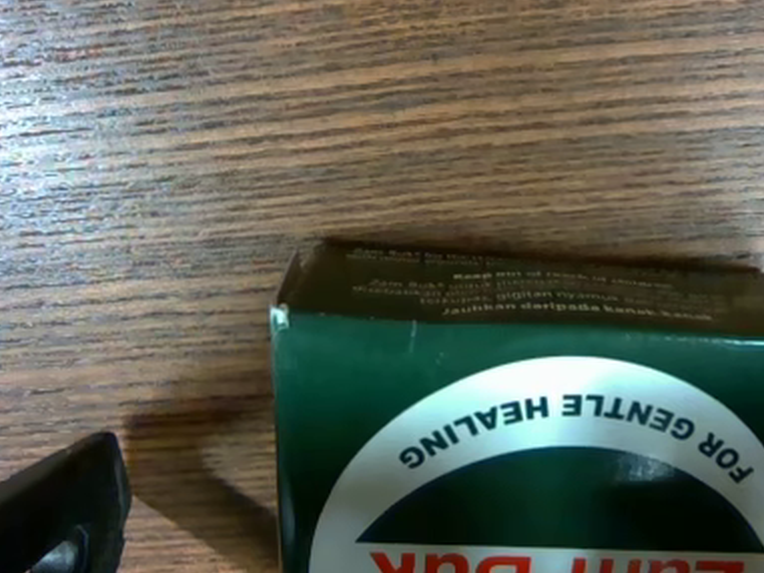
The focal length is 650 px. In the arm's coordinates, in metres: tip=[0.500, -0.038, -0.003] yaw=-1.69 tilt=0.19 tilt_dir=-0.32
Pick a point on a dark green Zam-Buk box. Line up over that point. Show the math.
Dark green Zam-Buk box: at (560, 371)
Where the gripper would land: (452, 468)
Offset right in the image: about 0.011 m
Offset up in the image: about 0.025 m
Image right, in the arm's axes = (cos(yaw), sin(yaw)) = (cos(-1.69), sin(-1.69)) = (-0.119, -0.993)
Image up, in the arm's axes = (-sin(yaw), cos(yaw)) = (0.993, -0.119)
Move = offset right * image right + offset up * image up = 0.011 * (-0.119, -0.993) + 0.025 * (0.993, -0.119) = (0.024, -0.014) m
Goal = tip + move = (0.500, -0.038) + (0.024, -0.014) = (0.524, -0.052) m
Length of the move = sqrt(0.024^2 + (-0.014)^2) = 0.028 m
Already lined up (within 0.02 m)? 0.028 >= 0.02, so no
